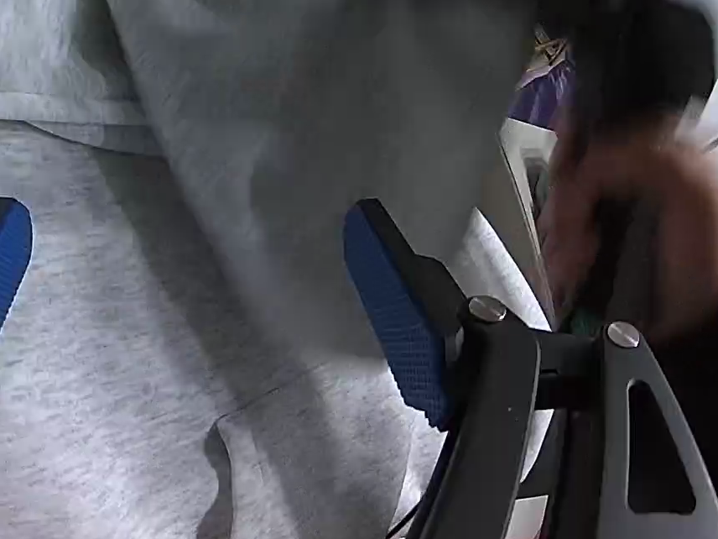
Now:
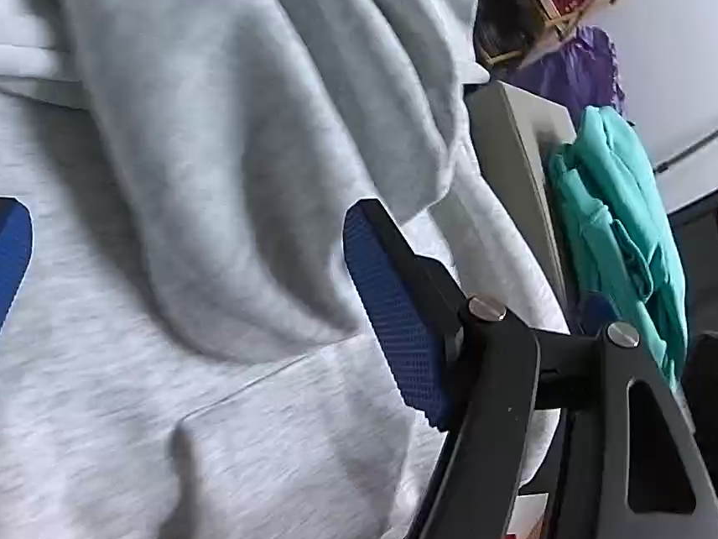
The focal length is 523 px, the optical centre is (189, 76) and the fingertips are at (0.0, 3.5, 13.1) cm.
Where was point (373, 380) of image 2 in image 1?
[379, 383]
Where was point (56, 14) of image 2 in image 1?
[120, 69]
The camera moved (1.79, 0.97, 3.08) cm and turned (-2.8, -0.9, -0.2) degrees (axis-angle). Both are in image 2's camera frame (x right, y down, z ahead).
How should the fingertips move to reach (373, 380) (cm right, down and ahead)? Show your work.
Same point in image 1: (379, 383)
Lens distortion: too large to triangulate
Depth ~ 23.4 cm
Right of the camera ~ 9.9 cm
Down from the camera ~ 16.3 cm
From the fingertips = (right, down, depth) - fingertips = (9.9, 16.3, 23.4) - (0.0, 3.5, 13.1) = (9.9, 12.8, 10.3) cm
Would the fingertips close on that exact spot? no
